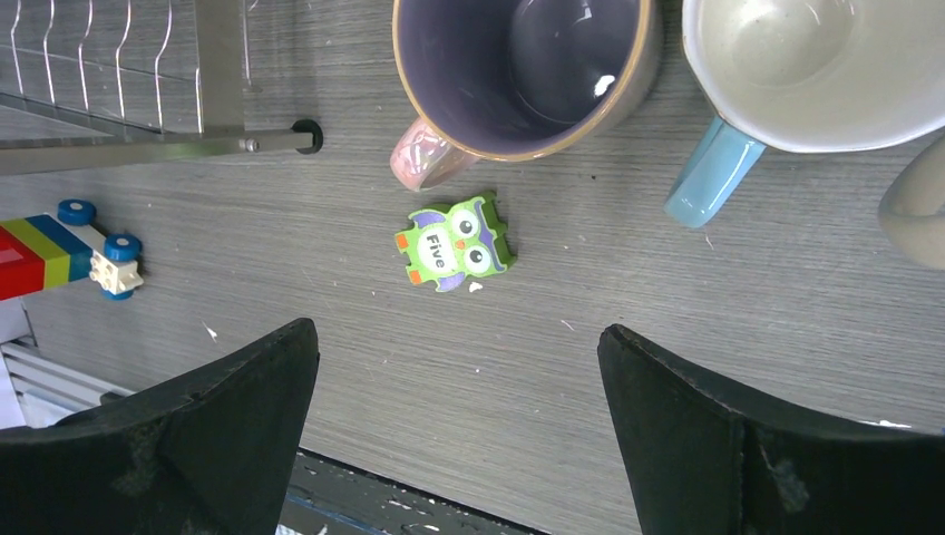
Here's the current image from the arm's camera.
Input: In a left-right mirrored copy of the photo, which side of the light blue cup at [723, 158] is the pink-handled mug on, left or right?
Output: right
Input: Were the wrist camera rolled upside down about its lens axis, would the pink-handled mug show up to the left or right of the light blue cup?
Output: right
Input: If a ripple spread out evenly in all directions from the camera, which object would it pass first, the light blue cup or the pink-handled mug?
Output: the light blue cup
Input: If a radar at the camera scanned the scene, which of the pink-handled mug or the light blue cup would give the shorter echo delay?
Output: the light blue cup
